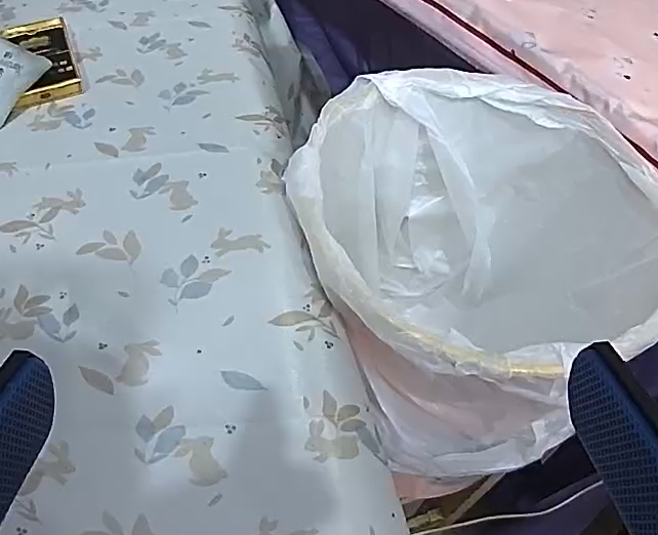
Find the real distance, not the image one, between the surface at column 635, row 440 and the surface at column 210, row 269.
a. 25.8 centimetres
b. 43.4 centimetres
a. 25.8 centimetres
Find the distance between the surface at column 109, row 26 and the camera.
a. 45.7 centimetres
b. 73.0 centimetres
a. 45.7 centimetres
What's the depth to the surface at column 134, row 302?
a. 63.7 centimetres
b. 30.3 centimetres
b. 30.3 centimetres
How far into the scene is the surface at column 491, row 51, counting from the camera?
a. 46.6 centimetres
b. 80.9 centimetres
a. 46.6 centimetres
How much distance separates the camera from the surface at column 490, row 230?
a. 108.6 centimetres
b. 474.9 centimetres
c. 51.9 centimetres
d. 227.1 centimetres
c. 51.9 centimetres
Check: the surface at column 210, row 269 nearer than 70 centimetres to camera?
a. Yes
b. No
a. Yes
